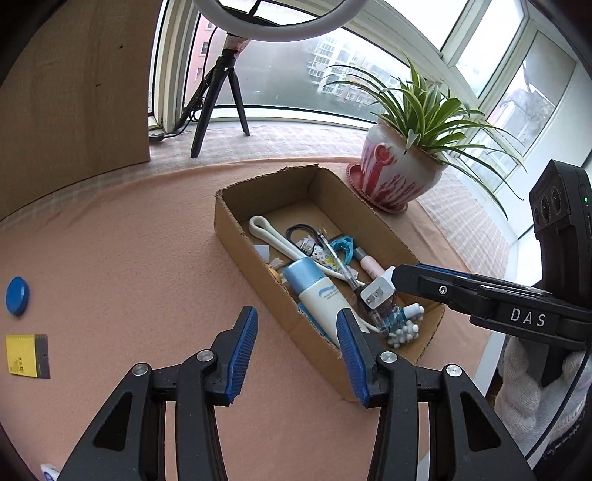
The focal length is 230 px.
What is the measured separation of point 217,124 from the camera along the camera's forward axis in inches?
16.87

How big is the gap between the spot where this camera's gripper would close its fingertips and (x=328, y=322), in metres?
0.09

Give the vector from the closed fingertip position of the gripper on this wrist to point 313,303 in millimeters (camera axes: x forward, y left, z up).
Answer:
(79, -16, -13)

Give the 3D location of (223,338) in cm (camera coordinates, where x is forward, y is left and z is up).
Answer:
(9.0, 3.2, -3.7)

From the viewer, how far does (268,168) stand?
1.234 ft

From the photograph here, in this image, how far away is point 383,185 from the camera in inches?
14.62

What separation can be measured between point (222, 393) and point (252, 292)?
178 millimetres

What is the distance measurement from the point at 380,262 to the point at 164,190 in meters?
0.32

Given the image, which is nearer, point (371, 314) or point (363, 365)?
point (363, 365)

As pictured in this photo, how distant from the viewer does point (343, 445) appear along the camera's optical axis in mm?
169

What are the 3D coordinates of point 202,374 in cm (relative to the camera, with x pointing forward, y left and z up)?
(6.8, 3.4, -4.3)

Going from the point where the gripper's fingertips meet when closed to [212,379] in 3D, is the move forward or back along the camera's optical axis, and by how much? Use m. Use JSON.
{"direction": "back", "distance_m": 0.062}

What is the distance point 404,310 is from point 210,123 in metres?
0.52

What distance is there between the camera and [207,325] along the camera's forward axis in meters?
0.20

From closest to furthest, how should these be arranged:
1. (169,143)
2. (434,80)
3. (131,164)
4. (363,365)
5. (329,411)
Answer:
(363,365), (329,411), (131,164), (169,143), (434,80)

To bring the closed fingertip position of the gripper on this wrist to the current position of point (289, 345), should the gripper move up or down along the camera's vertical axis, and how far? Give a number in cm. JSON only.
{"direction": "down", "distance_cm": 6.0}

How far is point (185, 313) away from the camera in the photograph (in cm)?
20.3

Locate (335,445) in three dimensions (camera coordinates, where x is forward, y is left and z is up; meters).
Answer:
(0.167, -0.038, -0.195)

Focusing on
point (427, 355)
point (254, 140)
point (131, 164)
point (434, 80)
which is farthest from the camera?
point (434, 80)

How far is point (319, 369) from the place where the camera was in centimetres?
20.7

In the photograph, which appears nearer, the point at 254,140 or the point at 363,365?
the point at 363,365

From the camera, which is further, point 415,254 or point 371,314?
point 415,254

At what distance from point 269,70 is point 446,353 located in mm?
676

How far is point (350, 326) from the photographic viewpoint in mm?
101

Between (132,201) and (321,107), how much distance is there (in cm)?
58.1

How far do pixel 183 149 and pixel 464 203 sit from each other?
930mm

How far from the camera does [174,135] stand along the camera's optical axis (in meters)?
0.34
